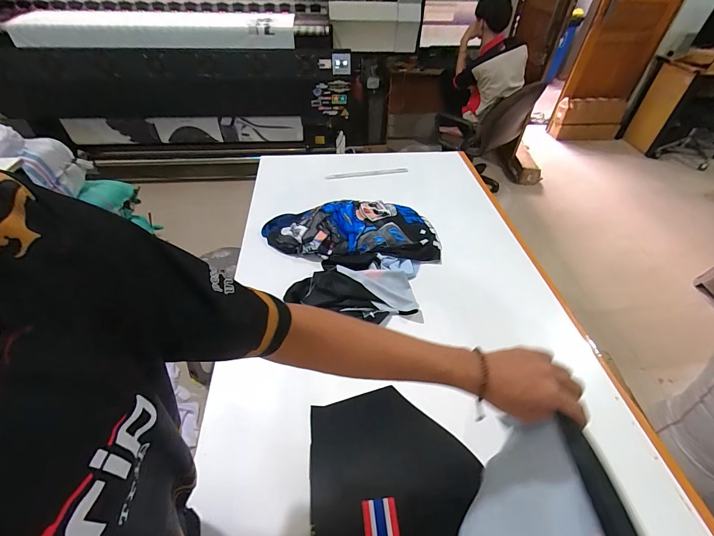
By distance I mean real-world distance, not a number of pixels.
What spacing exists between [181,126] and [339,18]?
1332 millimetres

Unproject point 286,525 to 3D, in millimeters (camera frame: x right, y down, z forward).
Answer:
(-104, 380, 495)

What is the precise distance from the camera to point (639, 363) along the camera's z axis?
1684 mm

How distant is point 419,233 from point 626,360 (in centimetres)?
157.8

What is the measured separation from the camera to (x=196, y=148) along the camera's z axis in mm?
2509

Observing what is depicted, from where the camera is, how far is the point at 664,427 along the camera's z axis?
3.460 ft

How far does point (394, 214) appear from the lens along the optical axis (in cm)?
89.8

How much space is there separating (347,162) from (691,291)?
2067mm

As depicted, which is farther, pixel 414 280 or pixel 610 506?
pixel 414 280

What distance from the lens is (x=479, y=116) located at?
2.018 meters

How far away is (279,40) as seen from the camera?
7.050 feet

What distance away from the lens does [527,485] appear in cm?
41.8

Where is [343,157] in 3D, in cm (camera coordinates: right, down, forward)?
(-4.9, -41.2, 124.5)

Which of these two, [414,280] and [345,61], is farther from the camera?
[345,61]

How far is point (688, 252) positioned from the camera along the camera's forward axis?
201.2 centimetres

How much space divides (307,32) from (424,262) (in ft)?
5.975

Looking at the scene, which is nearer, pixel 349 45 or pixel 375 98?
pixel 349 45

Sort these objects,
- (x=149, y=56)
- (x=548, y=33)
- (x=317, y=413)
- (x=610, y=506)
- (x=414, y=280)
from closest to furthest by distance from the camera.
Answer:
1. (x=610, y=506)
2. (x=317, y=413)
3. (x=414, y=280)
4. (x=548, y=33)
5. (x=149, y=56)

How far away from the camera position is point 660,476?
1.789ft

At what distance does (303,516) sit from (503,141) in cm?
222.1

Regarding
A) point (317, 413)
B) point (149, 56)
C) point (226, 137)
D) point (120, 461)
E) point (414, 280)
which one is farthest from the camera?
point (226, 137)

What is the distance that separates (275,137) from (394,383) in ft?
7.371

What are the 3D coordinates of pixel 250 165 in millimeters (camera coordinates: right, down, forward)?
(-822, -795, 2592)
